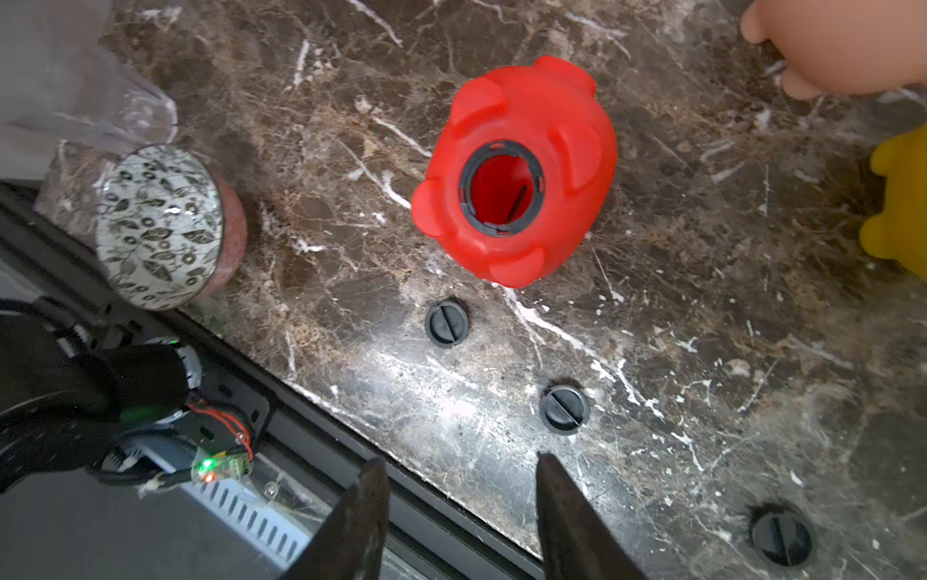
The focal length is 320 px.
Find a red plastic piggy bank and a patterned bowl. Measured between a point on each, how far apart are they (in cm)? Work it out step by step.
Red plastic piggy bank: pixel (513, 190), depth ≈ 18.6 cm
Patterned bowl: pixel (172, 232), depth ≈ 28.7 cm
Offset in the image plane ≈ 28.7 cm
Depth offset = 28.7 - 18.6 = 10.1 cm
Distance = √(offset in the image plane² + depth offset²) = √(28.7² + 10.1²) = 30.4 cm
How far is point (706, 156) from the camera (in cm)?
23.4
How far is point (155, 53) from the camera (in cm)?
31.6
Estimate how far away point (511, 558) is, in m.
0.250
